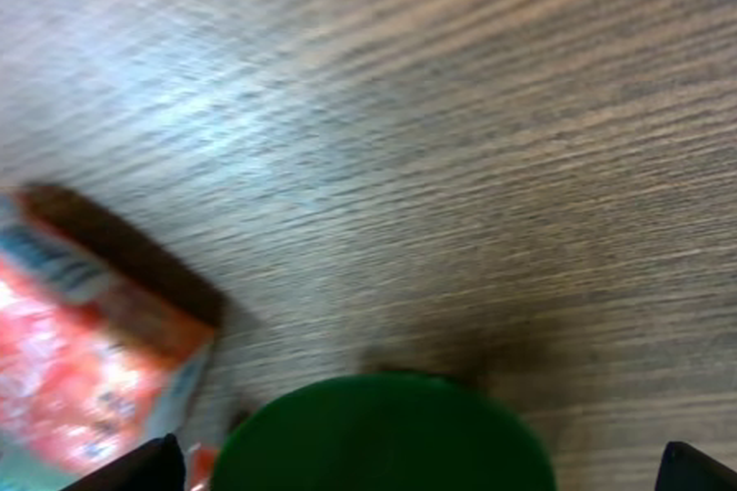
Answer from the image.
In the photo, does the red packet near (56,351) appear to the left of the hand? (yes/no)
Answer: yes
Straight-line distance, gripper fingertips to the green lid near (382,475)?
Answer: ~0.3 in
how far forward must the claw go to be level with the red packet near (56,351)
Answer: ~1.4 in
